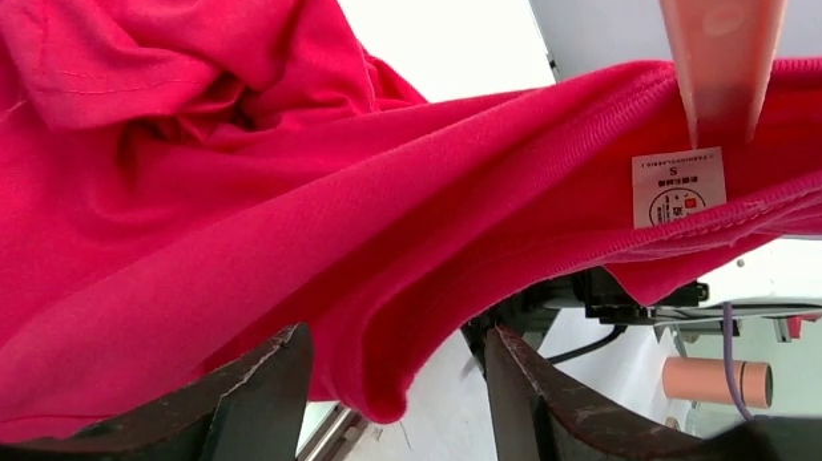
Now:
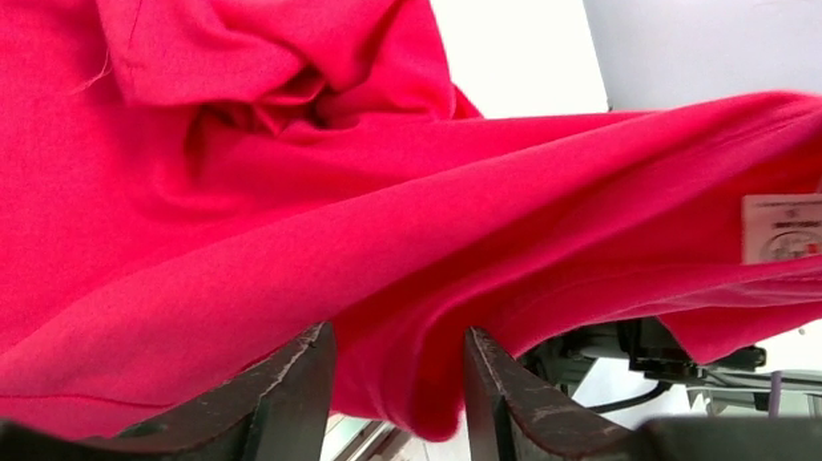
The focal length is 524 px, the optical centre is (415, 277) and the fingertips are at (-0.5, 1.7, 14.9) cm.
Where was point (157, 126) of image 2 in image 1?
[87, 146]
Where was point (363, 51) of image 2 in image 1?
[275, 51]
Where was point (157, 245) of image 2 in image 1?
[100, 261]
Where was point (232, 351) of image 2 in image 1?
[176, 357]
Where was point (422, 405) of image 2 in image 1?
[371, 387]
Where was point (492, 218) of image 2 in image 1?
[391, 209]
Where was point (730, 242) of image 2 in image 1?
[624, 204]
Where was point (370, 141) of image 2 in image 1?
[290, 140]
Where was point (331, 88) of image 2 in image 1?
[251, 89]
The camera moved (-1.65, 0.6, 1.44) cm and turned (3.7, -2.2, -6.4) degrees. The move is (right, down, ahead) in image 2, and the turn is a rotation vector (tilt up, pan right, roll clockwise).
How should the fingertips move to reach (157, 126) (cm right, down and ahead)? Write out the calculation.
In image 1: (87, 146)
Lens distortion: small
Without the rotation = (87, 146) rotated by (-3.7, 2.2, 6.4) degrees = (133, 151)
Shift in y = 151 - 126 = 25 px
Pixels from centre = 151 - 277 = -126 px
Depth = (focal length * move down - pixels from centre * move ahead) / shift = (524 * 0.6 - (-126) * 1.44) / 25 = (314.4 - (-181.44)) / 25 = 495.84 / 25 = 19.8 cm
Right of the camera ~ -9.9 cm
Down from the camera ~ -5.8 cm
Offset = (right, down, depth) - fingertips = (-9.9, -5.8, 19.8) - (-0.5, 1.7, 14.9) = (-9.4, -7.5, 4.9) cm
Would the fingertips close on that exact spot? no
